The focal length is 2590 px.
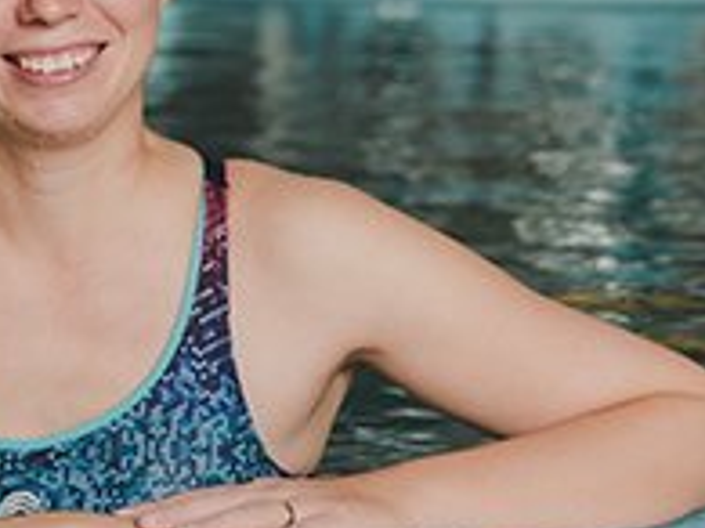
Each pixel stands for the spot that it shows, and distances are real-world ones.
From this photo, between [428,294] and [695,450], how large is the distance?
25 centimetres

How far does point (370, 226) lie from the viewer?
2.07 metres

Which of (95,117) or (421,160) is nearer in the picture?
(95,117)

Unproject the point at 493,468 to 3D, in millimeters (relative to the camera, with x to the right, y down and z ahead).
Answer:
(106, 156, 2022)

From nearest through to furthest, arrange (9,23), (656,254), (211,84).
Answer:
(9,23) < (656,254) < (211,84)

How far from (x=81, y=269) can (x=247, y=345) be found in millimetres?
152

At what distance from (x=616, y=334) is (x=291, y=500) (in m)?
0.38

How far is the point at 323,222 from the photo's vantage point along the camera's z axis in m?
2.05

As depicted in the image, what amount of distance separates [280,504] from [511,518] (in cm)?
22

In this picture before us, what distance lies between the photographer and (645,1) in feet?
65.8

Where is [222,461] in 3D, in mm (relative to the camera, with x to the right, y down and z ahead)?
(-106, 161, 2121)

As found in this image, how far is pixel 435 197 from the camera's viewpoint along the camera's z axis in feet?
20.1

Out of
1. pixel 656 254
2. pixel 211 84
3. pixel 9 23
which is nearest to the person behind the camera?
pixel 9 23

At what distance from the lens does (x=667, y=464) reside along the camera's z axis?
6.86 ft

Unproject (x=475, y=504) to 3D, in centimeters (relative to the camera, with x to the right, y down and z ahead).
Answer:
(9, 18, 200)

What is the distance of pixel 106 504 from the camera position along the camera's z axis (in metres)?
2.08

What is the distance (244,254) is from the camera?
2.08 meters

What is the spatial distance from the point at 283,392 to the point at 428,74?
878 centimetres

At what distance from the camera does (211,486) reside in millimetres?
2101

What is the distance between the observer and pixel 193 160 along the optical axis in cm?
214

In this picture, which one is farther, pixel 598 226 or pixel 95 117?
pixel 598 226

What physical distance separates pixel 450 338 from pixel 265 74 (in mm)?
8873

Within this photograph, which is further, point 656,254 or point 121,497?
point 656,254
